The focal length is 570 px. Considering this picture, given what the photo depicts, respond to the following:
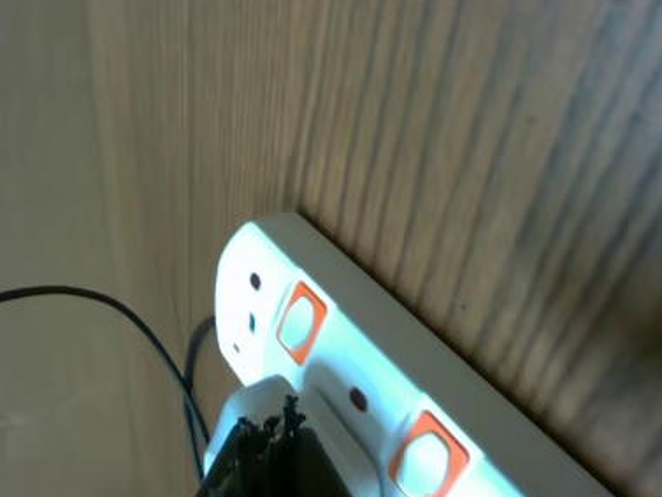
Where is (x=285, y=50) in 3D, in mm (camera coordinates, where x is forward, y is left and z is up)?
(189, 16, 66)

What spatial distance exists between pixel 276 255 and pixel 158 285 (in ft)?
0.712

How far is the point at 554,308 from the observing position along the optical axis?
0.422 feet

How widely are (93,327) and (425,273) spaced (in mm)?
444

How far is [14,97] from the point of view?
36.9 centimetres

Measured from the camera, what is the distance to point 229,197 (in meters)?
0.251

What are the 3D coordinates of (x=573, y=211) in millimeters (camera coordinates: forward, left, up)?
(119, -49, 7)

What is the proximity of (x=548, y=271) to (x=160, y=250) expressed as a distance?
0.276 meters

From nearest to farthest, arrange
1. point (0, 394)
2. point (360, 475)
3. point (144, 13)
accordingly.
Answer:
1. point (360, 475)
2. point (144, 13)
3. point (0, 394)

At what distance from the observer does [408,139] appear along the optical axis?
0.501ft

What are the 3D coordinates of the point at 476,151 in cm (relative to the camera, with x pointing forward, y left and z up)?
(13.6, -3.4, 2.2)

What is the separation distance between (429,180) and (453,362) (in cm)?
4.8

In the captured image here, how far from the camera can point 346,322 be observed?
0.161m

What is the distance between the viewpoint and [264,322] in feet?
0.618

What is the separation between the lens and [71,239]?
0.455m

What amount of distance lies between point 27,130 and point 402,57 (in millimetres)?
335

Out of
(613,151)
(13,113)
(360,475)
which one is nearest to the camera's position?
(613,151)

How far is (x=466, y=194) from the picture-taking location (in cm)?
14.1

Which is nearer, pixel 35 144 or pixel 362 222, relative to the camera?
pixel 362 222

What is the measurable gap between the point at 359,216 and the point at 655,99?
0.299 feet

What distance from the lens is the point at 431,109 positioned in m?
0.143

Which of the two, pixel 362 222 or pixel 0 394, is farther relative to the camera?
pixel 0 394
